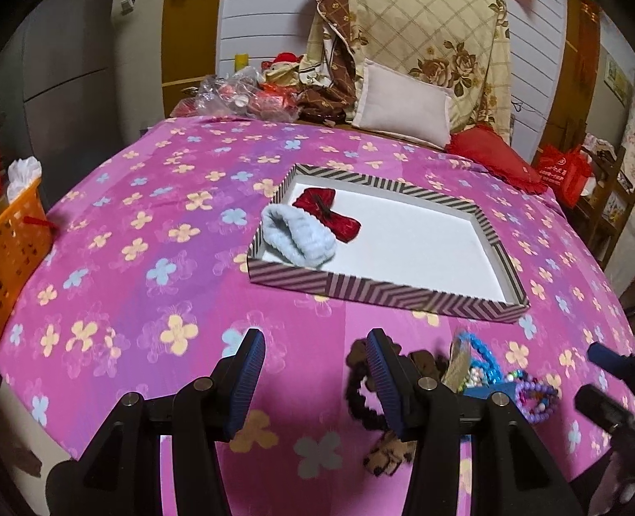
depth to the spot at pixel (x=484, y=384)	178 mm
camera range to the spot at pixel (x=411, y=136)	866 mm
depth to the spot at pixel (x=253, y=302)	243 mm
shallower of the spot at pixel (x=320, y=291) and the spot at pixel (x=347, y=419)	the spot at pixel (x=347, y=419)
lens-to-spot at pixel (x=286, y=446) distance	151 mm
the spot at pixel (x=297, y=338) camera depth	221 mm
